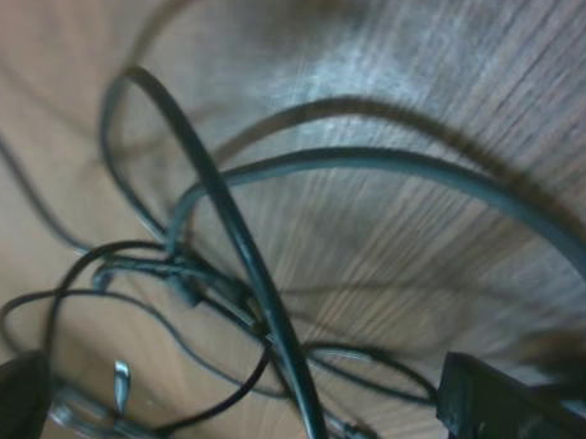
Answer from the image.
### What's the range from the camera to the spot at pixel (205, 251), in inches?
6.3

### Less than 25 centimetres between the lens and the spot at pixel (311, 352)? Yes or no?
yes

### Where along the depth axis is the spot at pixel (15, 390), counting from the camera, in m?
0.074

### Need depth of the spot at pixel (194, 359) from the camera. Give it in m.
0.333

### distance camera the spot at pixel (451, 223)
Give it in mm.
91

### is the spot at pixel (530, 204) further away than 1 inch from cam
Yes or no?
yes

